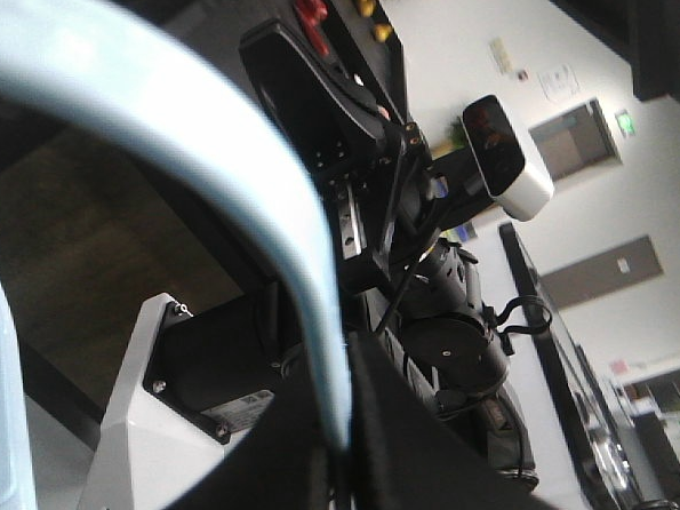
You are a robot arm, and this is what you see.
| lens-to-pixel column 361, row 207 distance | 27.3 centimeters |
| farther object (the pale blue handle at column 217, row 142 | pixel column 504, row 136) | Pixel column 504, row 136 |
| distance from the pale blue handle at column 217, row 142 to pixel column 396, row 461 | 4.5 centimeters |
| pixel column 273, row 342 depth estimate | 38.8 centimeters |
